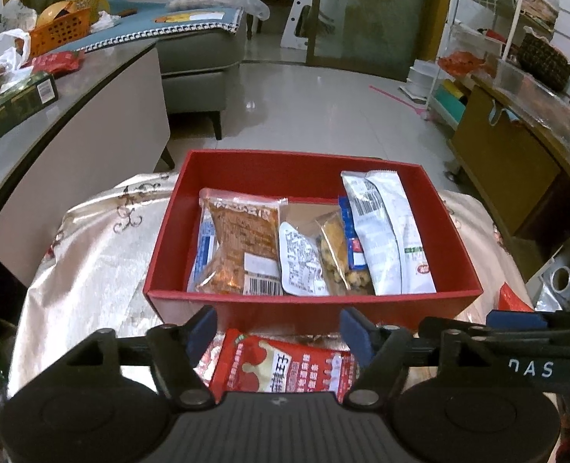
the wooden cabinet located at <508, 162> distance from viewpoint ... 21.9 in.
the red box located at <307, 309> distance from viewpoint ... 7.9 in.
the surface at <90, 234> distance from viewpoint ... 11.0 in.
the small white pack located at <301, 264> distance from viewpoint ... 9.9 in.
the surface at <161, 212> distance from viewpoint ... 12.9 in.
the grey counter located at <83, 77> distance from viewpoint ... 13.8 in.
